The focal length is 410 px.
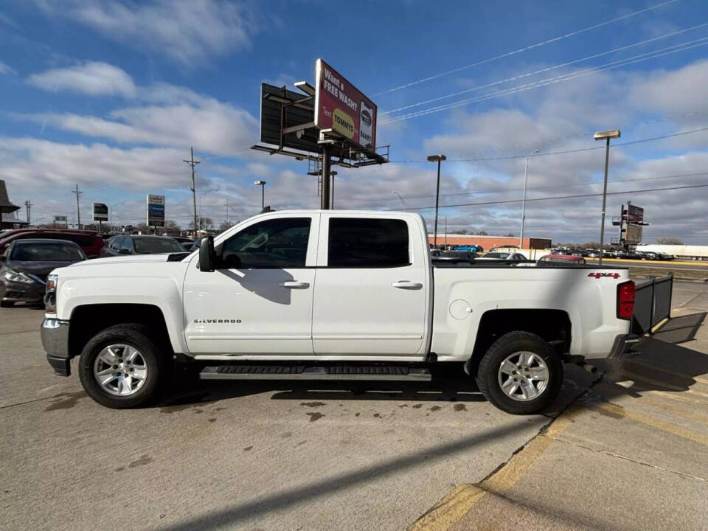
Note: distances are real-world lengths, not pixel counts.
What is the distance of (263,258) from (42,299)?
776 cm

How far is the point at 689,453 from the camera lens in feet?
10.8

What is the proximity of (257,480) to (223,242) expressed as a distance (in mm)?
2099

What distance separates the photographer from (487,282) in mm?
3896

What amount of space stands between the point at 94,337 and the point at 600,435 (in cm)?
473

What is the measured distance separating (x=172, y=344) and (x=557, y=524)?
337 cm

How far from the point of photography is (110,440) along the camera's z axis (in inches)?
133

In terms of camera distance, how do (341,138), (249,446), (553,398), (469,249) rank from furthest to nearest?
(469,249), (341,138), (553,398), (249,446)

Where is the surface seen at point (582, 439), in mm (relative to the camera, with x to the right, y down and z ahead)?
(1937, 1469, 3488)

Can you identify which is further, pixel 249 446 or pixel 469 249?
pixel 469 249

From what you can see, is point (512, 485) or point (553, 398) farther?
point (553, 398)

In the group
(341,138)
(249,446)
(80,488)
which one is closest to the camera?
(80,488)

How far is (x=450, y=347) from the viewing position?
12.9ft

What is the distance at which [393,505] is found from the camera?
2600 millimetres

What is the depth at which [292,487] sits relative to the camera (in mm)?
2777

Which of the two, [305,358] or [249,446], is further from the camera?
[305,358]

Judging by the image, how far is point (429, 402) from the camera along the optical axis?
14.0ft

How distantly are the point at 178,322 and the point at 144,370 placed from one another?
584 mm

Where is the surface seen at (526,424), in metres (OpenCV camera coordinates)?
(1.59, 1.46, 3.78)

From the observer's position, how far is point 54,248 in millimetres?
10148

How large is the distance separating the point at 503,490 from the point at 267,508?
5.08 ft

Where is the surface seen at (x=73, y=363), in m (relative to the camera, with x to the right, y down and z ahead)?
(-3.64, 1.27, 5.35)

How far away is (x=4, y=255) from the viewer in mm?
9812
